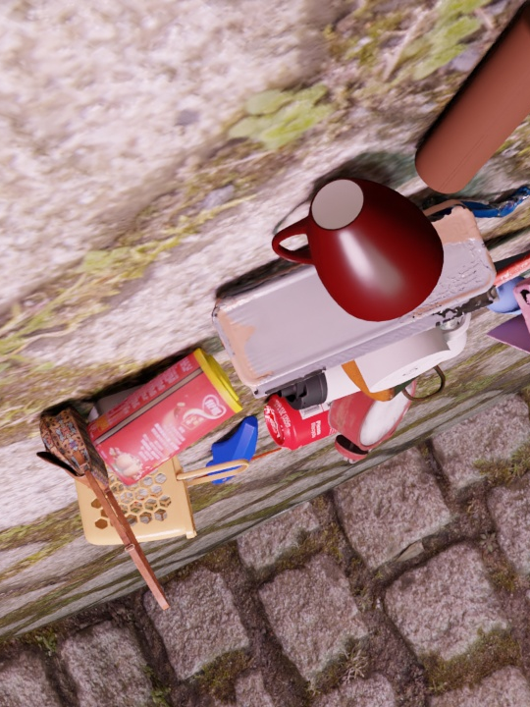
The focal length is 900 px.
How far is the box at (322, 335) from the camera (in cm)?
72.7
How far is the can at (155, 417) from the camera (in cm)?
79.1
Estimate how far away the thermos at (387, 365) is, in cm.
99.7
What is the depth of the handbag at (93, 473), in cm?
78.0
